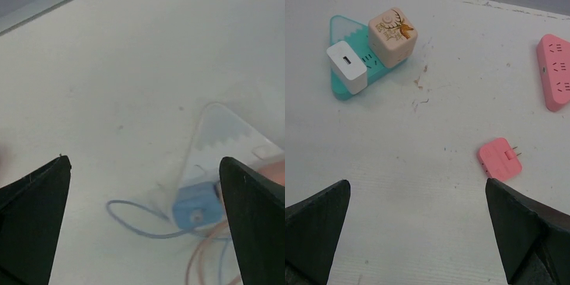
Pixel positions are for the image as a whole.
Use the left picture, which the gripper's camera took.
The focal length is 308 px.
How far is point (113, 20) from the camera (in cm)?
39.0
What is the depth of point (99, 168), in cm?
37.0
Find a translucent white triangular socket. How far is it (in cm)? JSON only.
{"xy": [226, 131], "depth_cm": 30.2}
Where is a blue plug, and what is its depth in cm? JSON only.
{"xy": [197, 205], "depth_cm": 26.6}
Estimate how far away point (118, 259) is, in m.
0.351
